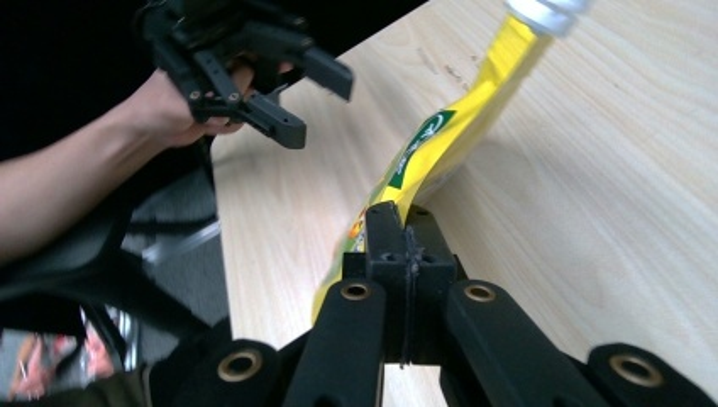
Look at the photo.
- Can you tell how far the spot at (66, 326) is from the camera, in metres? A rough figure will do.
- 1.14 m.
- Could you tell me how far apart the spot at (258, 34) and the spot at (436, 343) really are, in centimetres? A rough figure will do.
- 25 cm.
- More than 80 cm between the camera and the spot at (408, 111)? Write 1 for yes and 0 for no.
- 0
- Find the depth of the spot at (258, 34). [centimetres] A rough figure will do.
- 26 cm.
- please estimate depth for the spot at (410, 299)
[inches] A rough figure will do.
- 3 in.
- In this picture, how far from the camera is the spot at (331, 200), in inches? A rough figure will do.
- 13 in.
